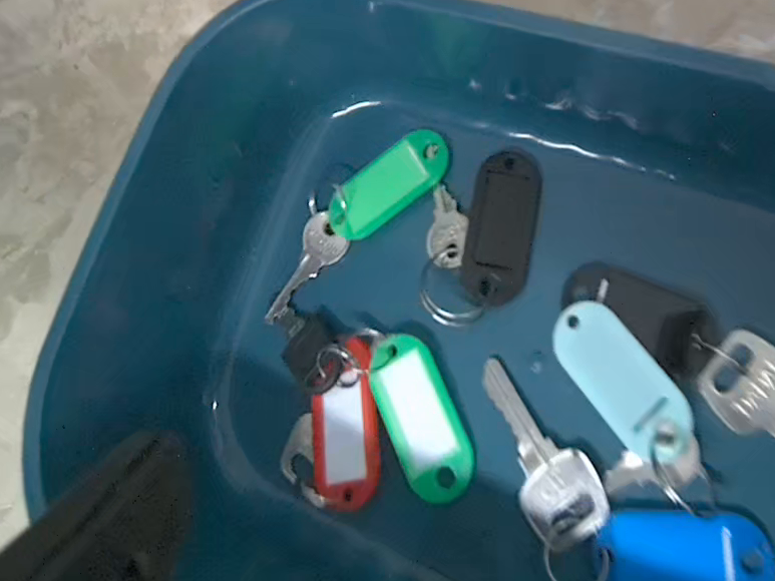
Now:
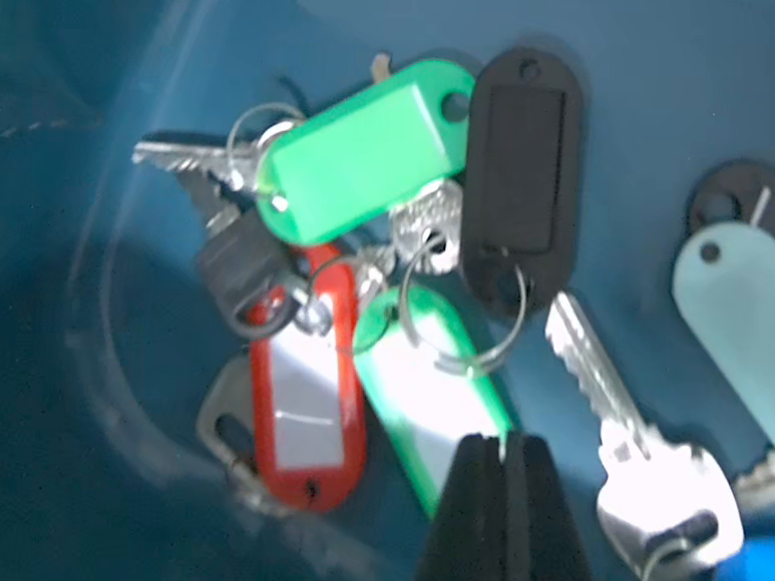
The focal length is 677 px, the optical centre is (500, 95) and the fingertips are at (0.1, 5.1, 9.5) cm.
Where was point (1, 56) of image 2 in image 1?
[183, 245]
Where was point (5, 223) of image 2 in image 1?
[174, 341]
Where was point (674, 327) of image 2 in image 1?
[557, 372]
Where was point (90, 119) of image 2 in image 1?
[220, 284]
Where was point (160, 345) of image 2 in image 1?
[258, 414]
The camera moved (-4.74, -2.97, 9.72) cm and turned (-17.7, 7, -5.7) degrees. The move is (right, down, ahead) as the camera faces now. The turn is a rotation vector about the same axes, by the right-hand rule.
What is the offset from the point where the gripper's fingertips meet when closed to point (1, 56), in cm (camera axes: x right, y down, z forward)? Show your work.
Same point in image 1: (183, 245)
Lens distortion: small
Corrected for the turn = (183, 245) rotated by (17.7, -7, 5.7) degrees = (77, -2)
Shift in x = 77 - 1 = 76 px
Pixels from centre = 77 - 500 = -423 px
Depth = (focal length * move right - pixels from centre * move ahead) / shift = (677 * (-4.74) - (-423) * 9.72) / 76 = (-3208.98 - (-4111.56)) / 76 = 902.58 / 76 = 11.9 cm
Right of the camera = (x - centre x) * depth / focal length = (1 - 500) * 11.9 / 677 = -8.8 cm
Down from the camera = (y - centre y) * depth / focal length = (56 - 95) * 11.9 / 677 = -0.7 cm
From the fingertips = (right, down, depth) - fingertips = (-8.8, -0.7, 11.9) - (0.1, 5.1, 9.5) = (-8.9, -5.8, 2.4) cm
If I closed now, would that point be between the fingertips? no
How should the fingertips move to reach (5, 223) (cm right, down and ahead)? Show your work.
Same point in image 1: (174, 341)
Lens distortion: small, but non-square pixels can throw off triangulation
Depth: about 11.7 cm
Right of the camera = (x - centre x) * depth / focal length = (5 - 500) * 11.7 / 677 = -8.6 cm
Down from the camera = (y - centre y) * depth / focal length = (223 - 95) * 11.7 / 677 = 2.2 cm
From the fingertips = (right, down, depth) - fingertips = (-8.6, 2.2, 11.7) - (0.1, 5.1, 9.5) = (-8.7, -2.9, 2.2) cm
If I closed now, would that point be between the fingertips? no
